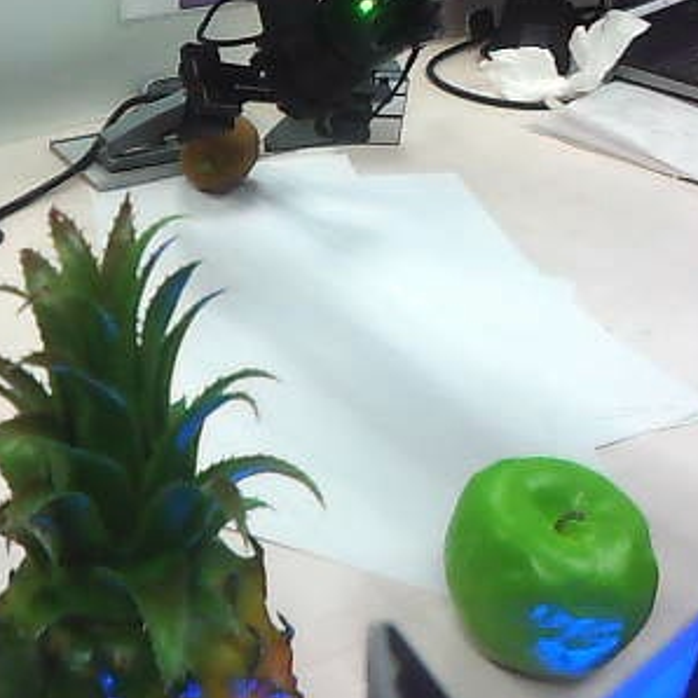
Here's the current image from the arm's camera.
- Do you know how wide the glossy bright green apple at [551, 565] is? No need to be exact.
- 8 centimeters.
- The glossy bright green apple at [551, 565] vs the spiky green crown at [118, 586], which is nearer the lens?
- The spiky green crown.
